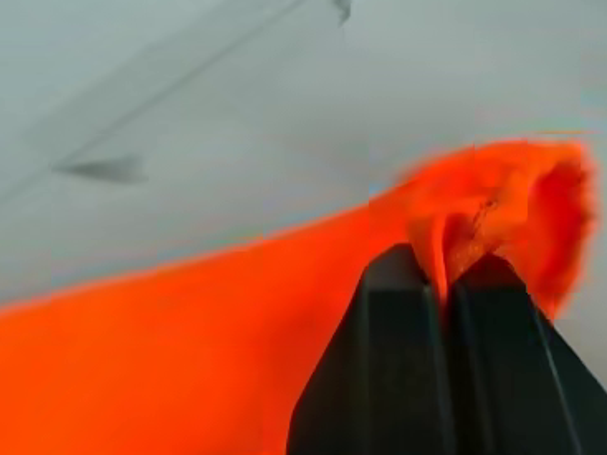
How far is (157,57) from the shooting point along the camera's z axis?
0.27 metres

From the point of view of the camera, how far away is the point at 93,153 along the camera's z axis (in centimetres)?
23.4

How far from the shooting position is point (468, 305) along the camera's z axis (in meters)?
0.07

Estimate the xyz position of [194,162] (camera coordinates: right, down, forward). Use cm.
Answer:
(-3.6, -2.2, 22.6)

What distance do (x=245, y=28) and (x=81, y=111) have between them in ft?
0.24

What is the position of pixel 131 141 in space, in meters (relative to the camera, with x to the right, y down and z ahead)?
(-0.059, -0.030, 0.236)

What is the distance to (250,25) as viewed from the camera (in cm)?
27.3

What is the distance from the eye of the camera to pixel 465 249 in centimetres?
7.9

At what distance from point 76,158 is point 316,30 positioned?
0.346 ft

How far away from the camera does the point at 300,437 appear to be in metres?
0.07

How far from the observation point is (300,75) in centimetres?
25.1

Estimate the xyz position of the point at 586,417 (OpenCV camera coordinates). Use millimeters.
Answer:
(27, 18, 61)

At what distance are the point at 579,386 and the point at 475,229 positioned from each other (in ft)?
0.08

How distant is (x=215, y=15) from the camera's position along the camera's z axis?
0.28 meters

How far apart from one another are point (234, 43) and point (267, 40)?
0.01 metres

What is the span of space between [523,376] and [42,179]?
0.20m

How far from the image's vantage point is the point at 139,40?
27.3 cm

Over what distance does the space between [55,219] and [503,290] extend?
175 millimetres
